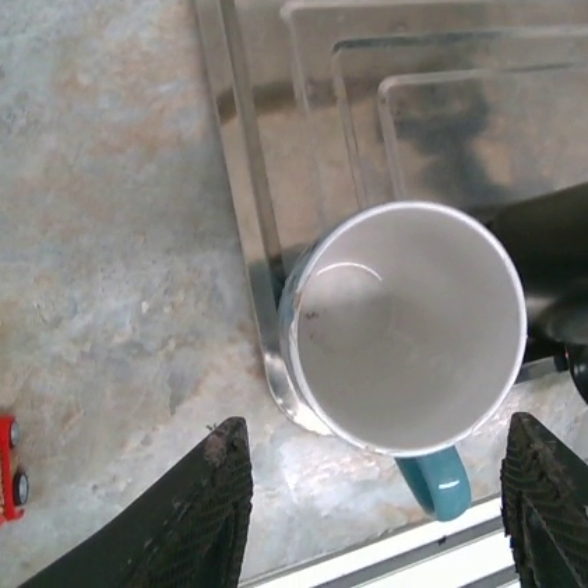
Prompt: If this photo were rotated 180 degrees, which would then sit nearer the top edge, the cup or the teal handle?
Response: the teal handle

Prompt: If an object at the centre and the cup were listed from left to right, would the cup be listed before or after the centre object?
Response: after

Prompt: If the left half of the photo were blacked out, could you still see the cup?
Response: yes

